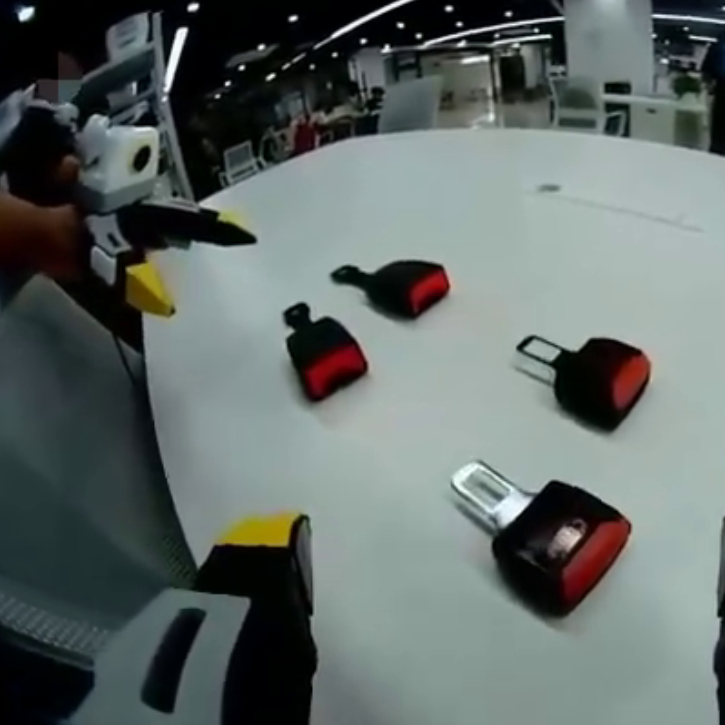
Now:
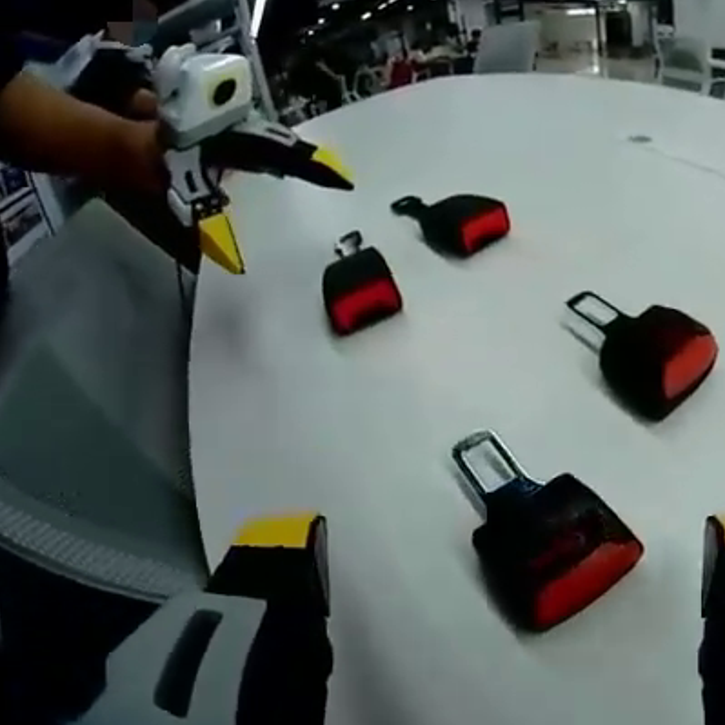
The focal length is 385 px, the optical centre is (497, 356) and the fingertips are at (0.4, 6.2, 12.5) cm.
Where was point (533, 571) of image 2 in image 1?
[549, 562]
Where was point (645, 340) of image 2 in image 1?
[591, 368]
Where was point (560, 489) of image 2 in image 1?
[552, 493]
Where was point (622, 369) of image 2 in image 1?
[574, 395]
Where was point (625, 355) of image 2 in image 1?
[575, 383]
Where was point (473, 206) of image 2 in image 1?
[415, 271]
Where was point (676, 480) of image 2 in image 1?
[639, 472]
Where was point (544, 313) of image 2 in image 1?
[497, 359]
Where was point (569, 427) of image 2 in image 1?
[541, 447]
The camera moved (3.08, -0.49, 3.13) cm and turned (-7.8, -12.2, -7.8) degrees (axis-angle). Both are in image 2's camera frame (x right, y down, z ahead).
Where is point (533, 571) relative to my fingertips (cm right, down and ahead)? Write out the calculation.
Same point in image 1: (549, 562)
Lens distortion: large, but it mostly cancels out here
With the camera's turn undone = (549, 562) rotated by (7.8, 12.2, 7.8) degrees = (605, 516)
Parallax in x = 605 - 533 = 72 px
Pixels from centre = 605 - 497 = 108 px
Depth = (focal length · move right - pixels from centre · move ahead) / parallax = (385 · 3.08 - 108 · 3.13) / 72 = (1185.8 - 338.04) / 72 = 847.76 / 72 = 11.8 cm
Right of the camera ≈ 1.2 cm
Down from the camera ≈ 7.5 cm
From the fingertips = (right, down, depth) - fingertips = (1.2, 7.5, 11.8) - (0.4, 6.2, 12.5) = (0.8, 1.3, -0.7) cm
Between the fingers? maybe
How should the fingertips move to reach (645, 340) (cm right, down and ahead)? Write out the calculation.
Same point in image 1: (591, 368)
Lens distortion: too large to triangulate
Estimated depth ≈ 17.5 cm
Right of the camera ≈ 7.1 cm
Down from the camera ≈ -0.7 cm
From the fingertips = (right, down, depth) - fingertips = (7.1, -0.7, 17.5) - (0.4, 6.2, 12.5) = (6.7, -6.9, 5.0) cm
Between the fingers? no
